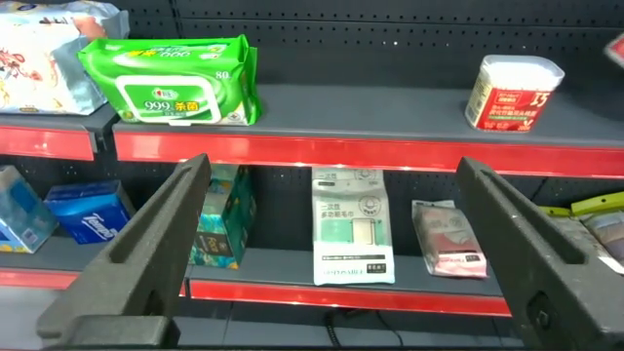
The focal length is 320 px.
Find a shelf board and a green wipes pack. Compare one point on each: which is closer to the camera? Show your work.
Shelf board: pixel (388, 128), depth ≈ 42.2 cm
Green wipes pack: pixel (178, 82), depth ≈ 37.0 cm
Comparison: 37.0 < 42.2
Answer: green wipes pack
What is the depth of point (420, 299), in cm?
68.7
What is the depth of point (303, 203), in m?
0.860
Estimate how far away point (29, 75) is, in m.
0.412
